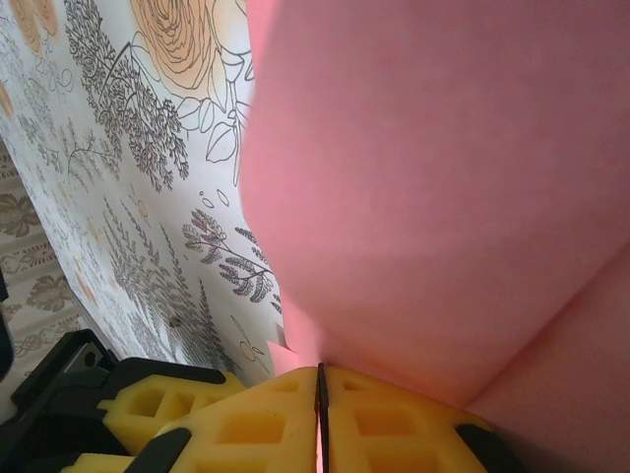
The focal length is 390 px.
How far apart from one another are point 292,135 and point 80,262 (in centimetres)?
38.4

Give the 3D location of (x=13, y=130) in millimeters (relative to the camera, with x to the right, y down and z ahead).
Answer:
(-287, -100, 358)

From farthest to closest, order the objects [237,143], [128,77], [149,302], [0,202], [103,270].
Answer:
[0,202], [103,270], [149,302], [128,77], [237,143]

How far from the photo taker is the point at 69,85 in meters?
0.17

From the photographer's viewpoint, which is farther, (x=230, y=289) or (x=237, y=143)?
(x=230, y=289)

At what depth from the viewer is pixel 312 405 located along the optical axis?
70 mm

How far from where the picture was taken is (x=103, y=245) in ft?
0.81

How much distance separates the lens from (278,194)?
0.258 ft

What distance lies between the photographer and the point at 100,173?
184 millimetres

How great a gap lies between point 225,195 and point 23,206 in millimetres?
630

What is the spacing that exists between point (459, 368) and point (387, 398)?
0.055 ft

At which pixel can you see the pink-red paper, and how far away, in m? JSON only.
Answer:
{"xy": [433, 197], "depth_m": 0.053}

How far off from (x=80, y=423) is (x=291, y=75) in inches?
4.84

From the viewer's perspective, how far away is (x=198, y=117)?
9.5cm

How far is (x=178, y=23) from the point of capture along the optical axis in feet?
0.28

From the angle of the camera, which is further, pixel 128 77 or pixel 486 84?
pixel 128 77

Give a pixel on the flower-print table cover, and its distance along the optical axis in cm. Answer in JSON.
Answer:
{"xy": [148, 207], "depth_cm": 15.0}

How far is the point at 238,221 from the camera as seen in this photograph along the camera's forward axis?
10.0 cm

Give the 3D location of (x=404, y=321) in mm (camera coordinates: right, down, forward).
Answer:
(15, 15, 66)
